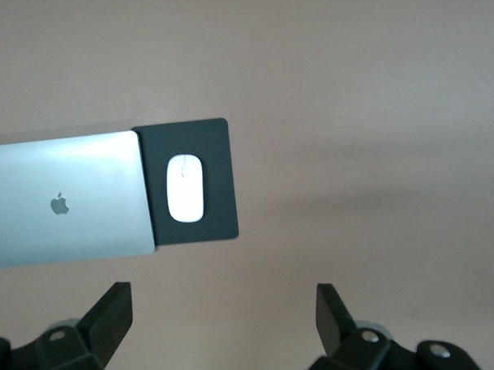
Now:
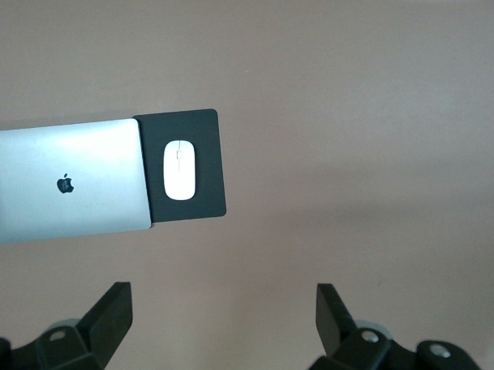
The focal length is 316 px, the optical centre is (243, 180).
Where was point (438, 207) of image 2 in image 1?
[485, 228]
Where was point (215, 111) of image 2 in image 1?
[224, 120]
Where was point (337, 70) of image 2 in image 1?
[368, 69]
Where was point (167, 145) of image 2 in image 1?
[171, 160]
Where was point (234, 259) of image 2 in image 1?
[248, 286]
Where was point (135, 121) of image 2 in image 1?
[134, 133]
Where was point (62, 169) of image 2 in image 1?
[55, 188]
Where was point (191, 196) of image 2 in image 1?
[199, 217]
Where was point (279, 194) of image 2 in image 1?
[299, 214]
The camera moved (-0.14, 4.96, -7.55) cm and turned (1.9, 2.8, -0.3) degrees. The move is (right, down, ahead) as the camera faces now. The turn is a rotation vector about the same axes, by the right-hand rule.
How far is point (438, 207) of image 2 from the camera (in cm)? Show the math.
Match in image 1: (485, 228)
Lens distortion: small
Corrected for the turn = (485, 228) rotated by (-1.9, -2.8, 0.3) degrees = (462, 238)
Parallax in y = 238 - 207 = 31 px
Pixels from centre = 238 - 180 = 58 px
Depth = (focal length * move down - pixels from centre * move ahead) / parallax = (316 * 4.96 - 58 * (-7.55)) / 31 = (1567.36 - (-437.9)) / 31 = 2005.26 / 31 = 64.7 cm
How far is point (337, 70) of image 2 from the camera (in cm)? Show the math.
Match in image 1: (368, 69)
Lens distortion: small
Corrected for the turn = (368, 69) rotated by (-1.9, -2.8, 0.3) degrees = (350, 83)
Parallax in x = 350 - 337 = 13 px
Pixels from centre = 350 - 243 = 107 px
Depth = (focal length * move right - pixels from centre * move ahead) / parallax = (316 * (-0.14) - 107 * (-7.55)) / 13 = (-44.24 - (-807.85)) / 13 = 763.61 / 13 = 58.7 cm
